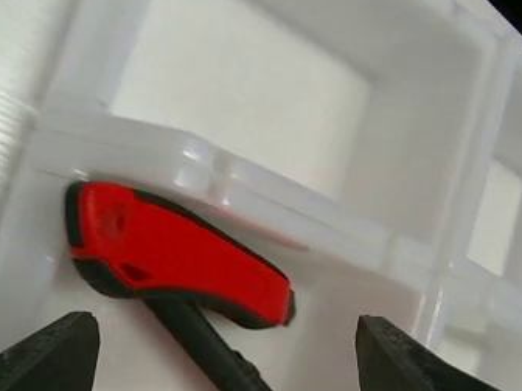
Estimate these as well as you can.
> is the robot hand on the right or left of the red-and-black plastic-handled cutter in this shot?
right
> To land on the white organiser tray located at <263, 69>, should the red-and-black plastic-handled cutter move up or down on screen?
up
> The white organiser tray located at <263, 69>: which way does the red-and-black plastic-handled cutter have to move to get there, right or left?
right
